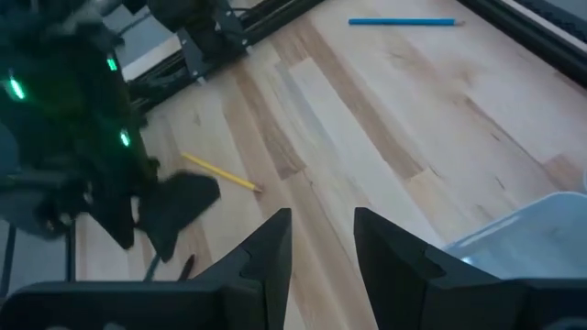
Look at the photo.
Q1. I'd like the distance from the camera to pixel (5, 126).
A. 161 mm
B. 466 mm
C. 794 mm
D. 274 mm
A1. A

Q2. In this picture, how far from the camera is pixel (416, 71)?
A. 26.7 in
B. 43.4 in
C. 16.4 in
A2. C

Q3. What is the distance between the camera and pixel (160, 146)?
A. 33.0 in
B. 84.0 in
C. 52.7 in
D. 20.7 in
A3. D

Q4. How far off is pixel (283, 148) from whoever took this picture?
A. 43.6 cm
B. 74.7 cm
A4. A

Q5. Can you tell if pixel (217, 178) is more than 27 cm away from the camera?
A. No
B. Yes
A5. B

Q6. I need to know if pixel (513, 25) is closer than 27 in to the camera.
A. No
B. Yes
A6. B

